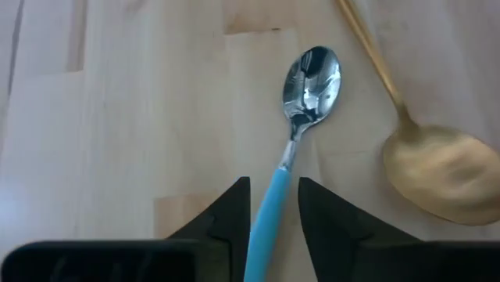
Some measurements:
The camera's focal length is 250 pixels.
[request] Would packing the thin handle at pixel (377, 61) away shrink the tally of items left of the gripper in the camera's view?
[reply] no
[request] Turn this photo upside down. Is the thin handle at pixel (377, 61) then to the left or right of the gripper?
[reply] left
